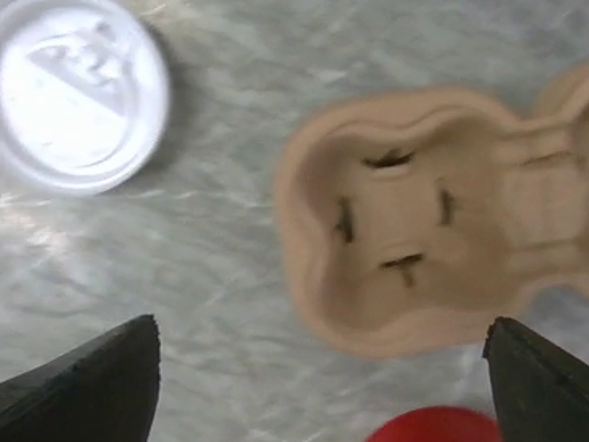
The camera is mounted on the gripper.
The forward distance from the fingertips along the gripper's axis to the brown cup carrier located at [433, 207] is 117 millimetres.
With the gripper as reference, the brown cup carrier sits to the right.
